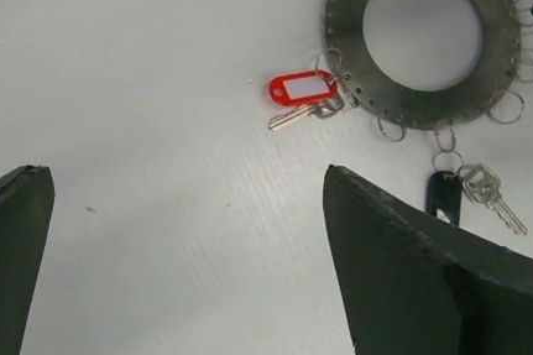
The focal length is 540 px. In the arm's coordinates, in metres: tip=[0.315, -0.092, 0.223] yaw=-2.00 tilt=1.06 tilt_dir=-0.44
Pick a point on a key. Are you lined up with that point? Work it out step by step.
Key: at (479, 178)
Going straight down, the gripper lands at: (179, 197)
Offset right in the image ≈ 0.196 m
Offset up in the image ≈ 0.013 m
Image right, in the arm's axes = (cos(yaw), sin(yaw)) = (cos(-2.00), sin(-2.00)) = (-0.416, -0.909)
Image up, in the arm's axes = (-sin(yaw), cos(yaw)) = (0.909, -0.416)
Move = offset right × image right + offset up × image up = 0.196 × (-0.416, -0.909) + 0.013 × (0.909, -0.416) = (-0.070, -0.184) m
Target = tip + move = (0.315, -0.092) + (-0.070, -0.184) = (0.245, -0.276) m
Length of the move = √((-0.070)² + (-0.184)²) = 0.197 m
Lined up (within 0.02 m)? 0.197 ≥ 0.02, so no
